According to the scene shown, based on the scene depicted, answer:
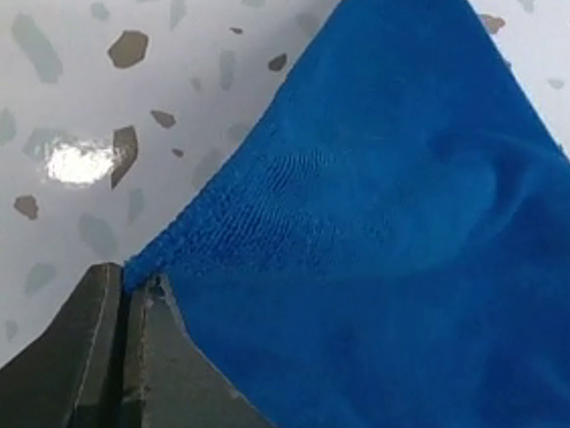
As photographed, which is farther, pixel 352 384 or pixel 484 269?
pixel 484 269

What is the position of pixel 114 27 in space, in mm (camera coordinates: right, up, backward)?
(-73, 80, -326)

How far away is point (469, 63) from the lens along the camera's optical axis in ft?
1.15

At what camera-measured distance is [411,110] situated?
1.107 ft

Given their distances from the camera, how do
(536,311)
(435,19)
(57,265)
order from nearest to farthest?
(57,265) → (435,19) → (536,311)

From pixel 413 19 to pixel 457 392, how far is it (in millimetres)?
163

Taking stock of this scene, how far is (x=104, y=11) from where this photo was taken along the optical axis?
0.32 metres

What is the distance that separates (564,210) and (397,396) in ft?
0.36

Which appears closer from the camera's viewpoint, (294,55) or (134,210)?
(134,210)

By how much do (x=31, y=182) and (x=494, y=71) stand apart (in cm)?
20.5

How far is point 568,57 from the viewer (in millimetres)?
404

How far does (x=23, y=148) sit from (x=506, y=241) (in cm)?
21.2

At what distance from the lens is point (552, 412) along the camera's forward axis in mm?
373

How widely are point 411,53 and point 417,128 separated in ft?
0.10

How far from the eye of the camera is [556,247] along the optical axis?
1.215 feet

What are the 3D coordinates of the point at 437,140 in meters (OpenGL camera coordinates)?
(0.063, 0.032, -0.342)

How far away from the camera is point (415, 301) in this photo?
0.35 m

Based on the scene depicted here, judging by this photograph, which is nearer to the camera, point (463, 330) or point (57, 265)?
point (57, 265)

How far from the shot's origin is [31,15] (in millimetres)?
313

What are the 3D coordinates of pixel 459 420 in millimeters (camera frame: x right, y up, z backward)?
(74, -89, -364)

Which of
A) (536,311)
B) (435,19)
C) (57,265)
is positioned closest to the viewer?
(57,265)

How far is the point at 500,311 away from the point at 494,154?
72mm

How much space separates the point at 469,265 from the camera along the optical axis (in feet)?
1.18
